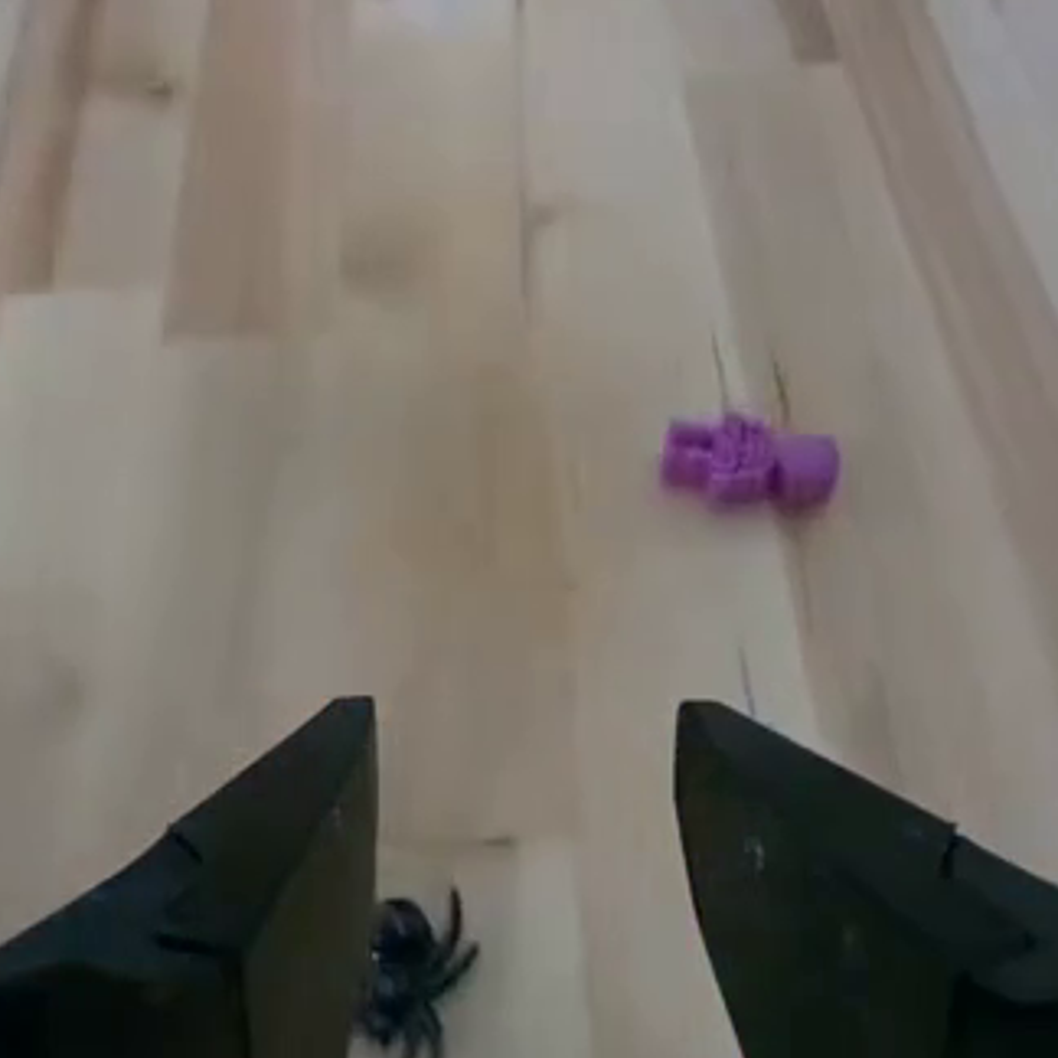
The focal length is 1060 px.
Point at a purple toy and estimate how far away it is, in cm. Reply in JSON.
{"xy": [746, 465], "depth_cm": 20.9}
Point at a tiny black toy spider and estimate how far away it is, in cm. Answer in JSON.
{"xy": [419, 961], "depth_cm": 17.7}
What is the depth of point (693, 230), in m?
0.254
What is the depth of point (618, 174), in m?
0.265
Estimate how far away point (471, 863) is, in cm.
18.5
